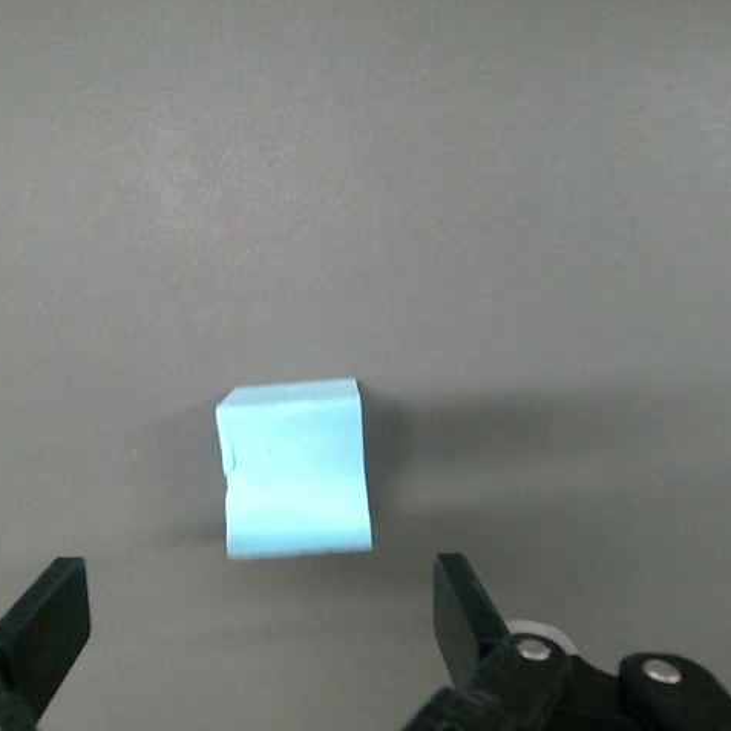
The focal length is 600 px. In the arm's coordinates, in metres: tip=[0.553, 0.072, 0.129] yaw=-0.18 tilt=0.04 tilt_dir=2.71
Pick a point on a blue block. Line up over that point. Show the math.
Blue block: pixel (293, 488)
Where the gripper would land: (280, 521)
Offset right in the image: about 0.005 m
Offset up in the image: about 0.013 m
Image right, in the arm's axes = (cos(yaw), sin(yaw)) = (cos(-0.18), sin(-0.18)) = (0.984, -0.179)
Image up, in the arm's axes = (-sin(yaw), cos(yaw)) = (0.179, 0.984)
Move = offset right * image right + offset up * image up = 0.005 * (0.984, -0.179) + 0.013 * (0.179, 0.984) = (0.007, 0.012) m
Target = tip + move = (0.553, 0.072) + (0.007, 0.012) = (0.560, 0.084) m
Length of the move = sqrt(0.007^2 + 0.012^2) = 0.014 m
Lined up to begin with (within 0.02 m)? 0.014 < 0.02, so yes
